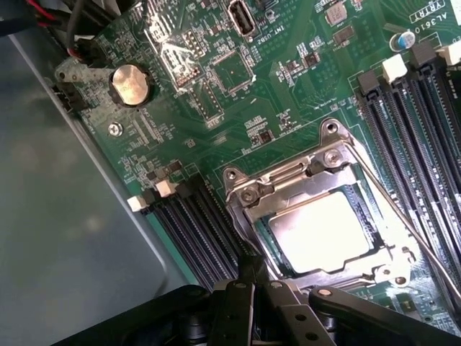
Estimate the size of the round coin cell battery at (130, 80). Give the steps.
Physical size: about 2.1 cm
Edges: (121, 65), (145, 102)
Size in pixels = sqrt((145 - 121)^2 + (102 - 65)^2) = 44 px
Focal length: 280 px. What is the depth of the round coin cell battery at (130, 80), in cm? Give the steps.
Depth = focal length * physical size / size in pixels = 280 * 2.1 / 44 = 13.4 cm
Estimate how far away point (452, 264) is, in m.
0.145
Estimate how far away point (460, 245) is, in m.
0.141
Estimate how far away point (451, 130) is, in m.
0.123
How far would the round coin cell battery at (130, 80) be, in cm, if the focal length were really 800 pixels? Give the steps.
Depth = focal length * physical size / size in pixels = 800 * 2.1 / 44 = 38.2 cm
